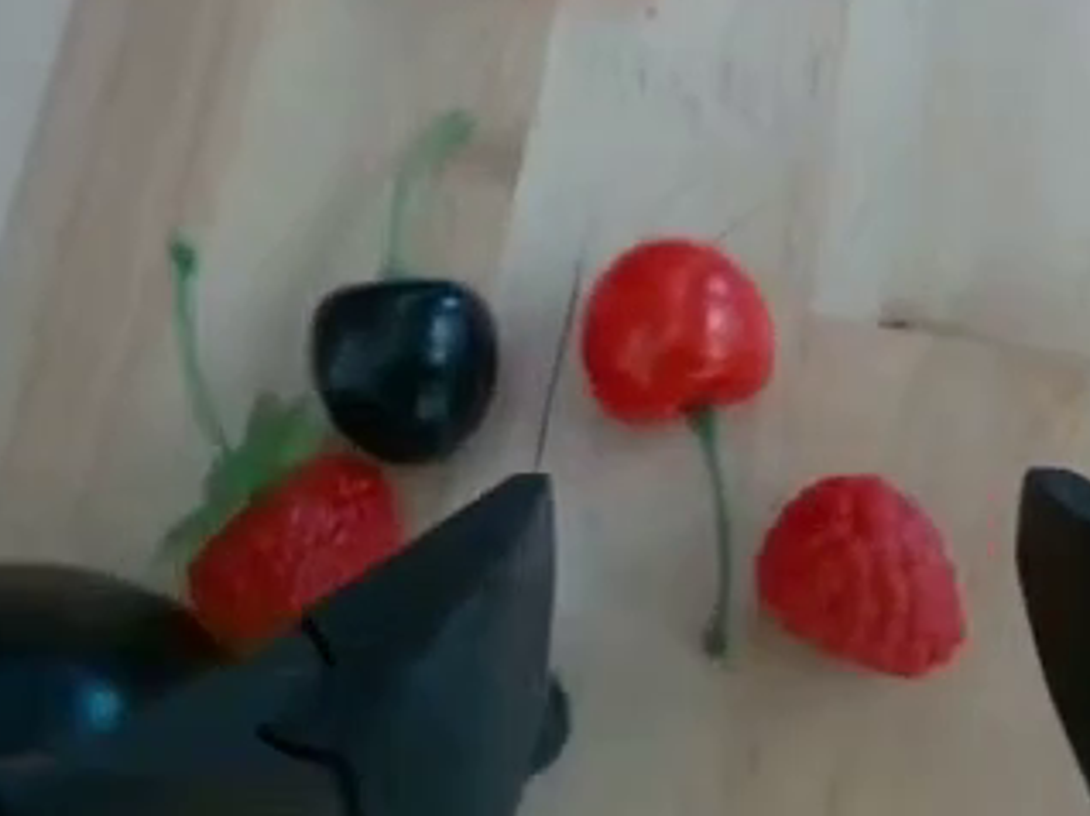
1. Which way, right or left, should you tell someone standing behind the camera and facing the same way to turn so the raspberry is straight ahead?
right
2. Suppose the raspberry gets flicked horizontally so it crosses the whole picture before leaving. Does it go left or right?
left
